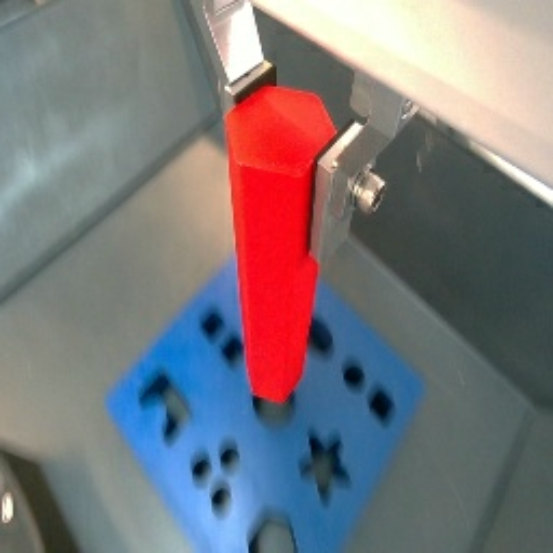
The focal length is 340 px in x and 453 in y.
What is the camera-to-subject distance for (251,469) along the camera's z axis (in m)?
0.313

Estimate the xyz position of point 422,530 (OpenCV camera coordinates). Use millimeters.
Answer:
(153, 192, 336)

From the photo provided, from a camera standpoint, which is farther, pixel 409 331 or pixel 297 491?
pixel 409 331

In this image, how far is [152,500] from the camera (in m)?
0.348

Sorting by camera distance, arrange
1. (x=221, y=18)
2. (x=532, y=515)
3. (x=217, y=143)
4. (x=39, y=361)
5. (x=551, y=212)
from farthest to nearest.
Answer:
(x=217, y=143), (x=39, y=361), (x=532, y=515), (x=551, y=212), (x=221, y=18)

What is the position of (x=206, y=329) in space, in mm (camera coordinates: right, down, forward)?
(-73, 46, 386)

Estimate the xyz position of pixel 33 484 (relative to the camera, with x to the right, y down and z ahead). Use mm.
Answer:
(-233, 154, 328)

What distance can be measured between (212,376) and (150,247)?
0.656ft

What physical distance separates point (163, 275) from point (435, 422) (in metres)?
0.363

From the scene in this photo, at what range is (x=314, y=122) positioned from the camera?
0.119m

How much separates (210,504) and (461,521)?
0.252 metres

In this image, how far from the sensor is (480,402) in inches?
15.20

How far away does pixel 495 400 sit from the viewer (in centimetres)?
38.7

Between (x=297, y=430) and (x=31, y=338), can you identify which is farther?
(x=31, y=338)

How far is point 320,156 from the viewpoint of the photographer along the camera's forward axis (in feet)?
0.361

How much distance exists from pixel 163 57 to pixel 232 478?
45.8 centimetres

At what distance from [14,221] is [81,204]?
82 mm

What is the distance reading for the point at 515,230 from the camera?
1.039 feet

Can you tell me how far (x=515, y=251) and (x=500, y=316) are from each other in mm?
68

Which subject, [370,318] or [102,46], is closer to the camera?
[370,318]

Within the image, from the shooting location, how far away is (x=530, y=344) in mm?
356

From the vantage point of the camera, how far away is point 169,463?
31.5cm

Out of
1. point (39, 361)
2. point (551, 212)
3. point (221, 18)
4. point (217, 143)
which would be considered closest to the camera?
point (221, 18)
